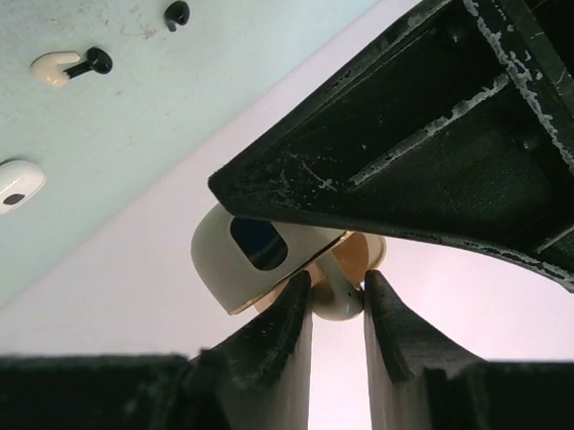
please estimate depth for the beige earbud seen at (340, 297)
138 mm

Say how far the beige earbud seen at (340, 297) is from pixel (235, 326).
674 mm

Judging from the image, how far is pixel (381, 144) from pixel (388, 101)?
10 mm

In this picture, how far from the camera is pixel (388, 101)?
105 mm

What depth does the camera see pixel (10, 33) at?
247 mm

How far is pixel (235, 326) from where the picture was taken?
782 mm

